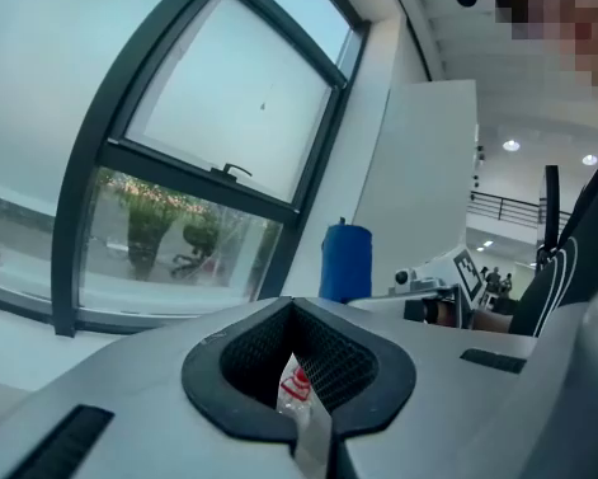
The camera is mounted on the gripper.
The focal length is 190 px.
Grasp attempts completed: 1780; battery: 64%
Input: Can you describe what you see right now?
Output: I see a grey and black gripper up close, with dark-framed windows on the left, a blue cylindrical object near the middle, and a bright indoor space with people in the background on the right.
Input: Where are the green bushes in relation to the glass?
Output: Outside, behind the glass
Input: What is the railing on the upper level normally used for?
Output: It keeps people from falling off the edge.
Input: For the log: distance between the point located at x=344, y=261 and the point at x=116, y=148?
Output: About 0.705 metres, straight-line.
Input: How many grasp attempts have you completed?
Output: I have completed 1780 grasp attempts.
